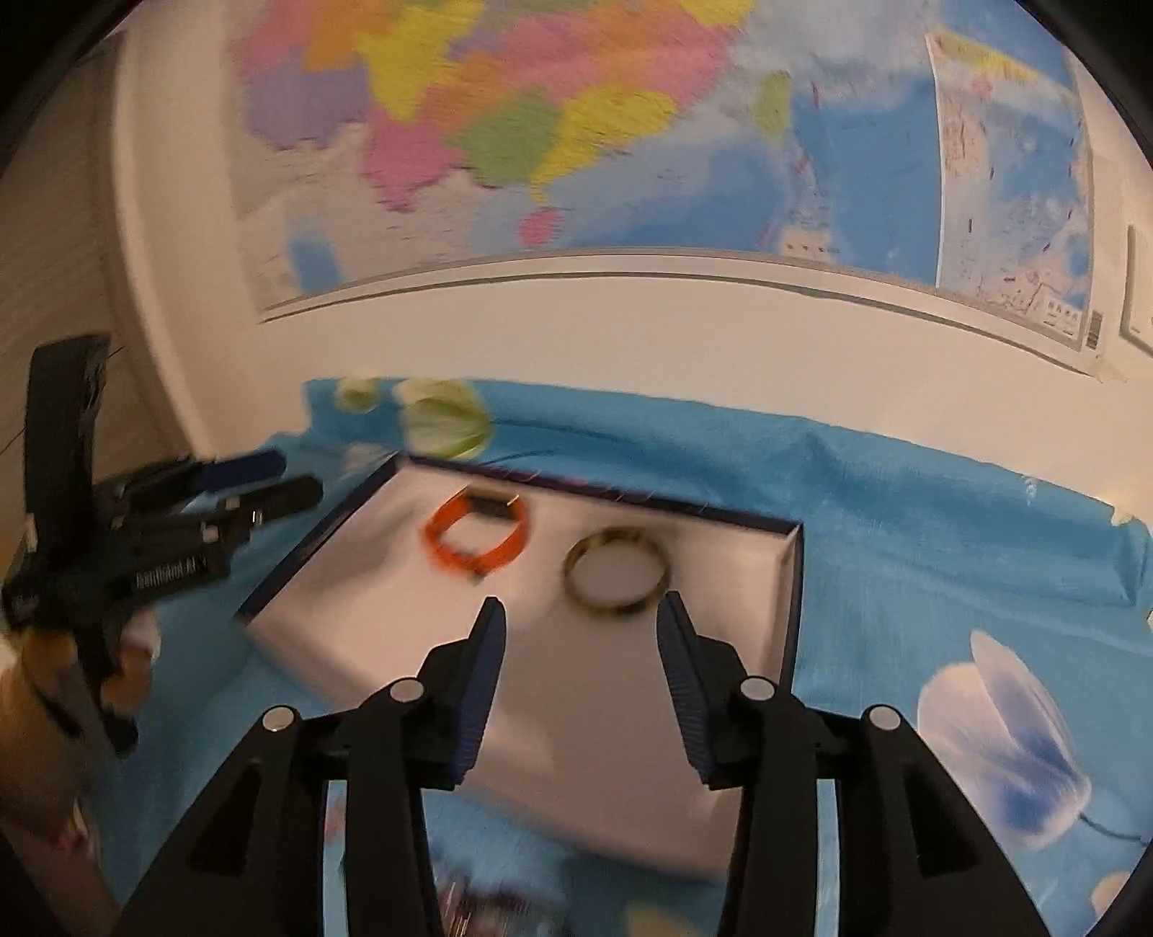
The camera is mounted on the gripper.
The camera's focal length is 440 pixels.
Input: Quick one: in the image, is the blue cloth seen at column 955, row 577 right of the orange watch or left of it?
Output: right
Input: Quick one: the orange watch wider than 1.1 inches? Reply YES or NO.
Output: YES
